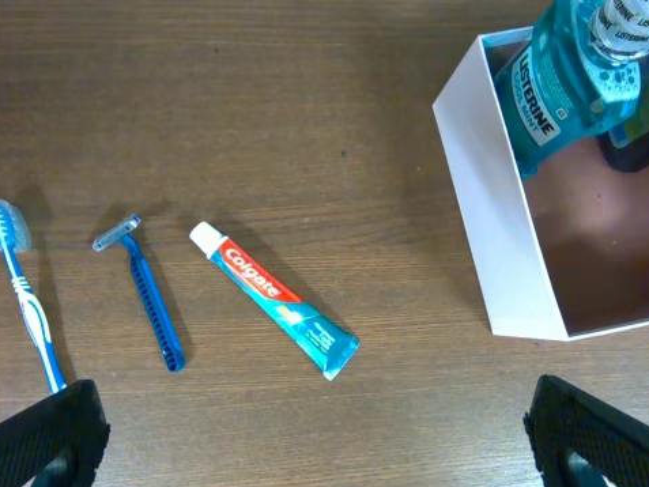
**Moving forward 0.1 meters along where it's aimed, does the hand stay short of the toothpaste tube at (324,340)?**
yes

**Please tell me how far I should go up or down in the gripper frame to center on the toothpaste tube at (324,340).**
down by 0.127 meters

